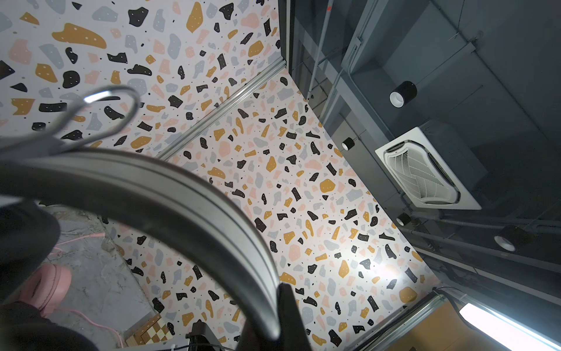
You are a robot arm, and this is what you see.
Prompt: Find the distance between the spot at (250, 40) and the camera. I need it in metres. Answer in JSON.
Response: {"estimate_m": 0.640}

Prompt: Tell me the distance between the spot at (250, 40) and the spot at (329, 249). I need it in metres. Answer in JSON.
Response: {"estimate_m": 0.764}

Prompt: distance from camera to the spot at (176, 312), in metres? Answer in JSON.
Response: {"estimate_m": 0.778}

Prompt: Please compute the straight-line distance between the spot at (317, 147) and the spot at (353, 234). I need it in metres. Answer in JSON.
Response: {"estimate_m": 0.363}

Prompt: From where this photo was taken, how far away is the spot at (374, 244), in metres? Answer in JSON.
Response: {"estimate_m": 0.797}

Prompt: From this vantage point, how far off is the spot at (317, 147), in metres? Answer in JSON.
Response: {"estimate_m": 0.831}

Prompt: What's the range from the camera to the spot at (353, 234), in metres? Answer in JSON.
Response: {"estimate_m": 0.806}

